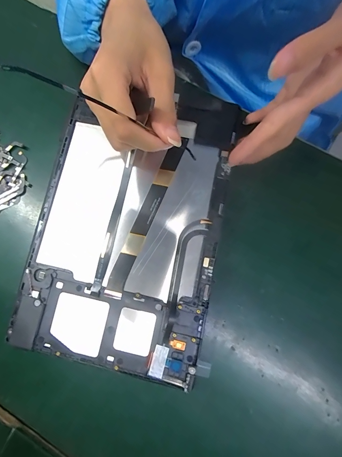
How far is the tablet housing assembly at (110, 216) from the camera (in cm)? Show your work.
Edge pixels: (178, 79), (104, 368)
Real size ≈ 25.7 cm
Size in pixels = √((178 - 104)² + (368 - 79)²) = 298 px
Focal length ≈ 270 px
Distance from the camera = focal length × real size / size in pixels = 270 × 25.7 / 298 = 23.3 cm
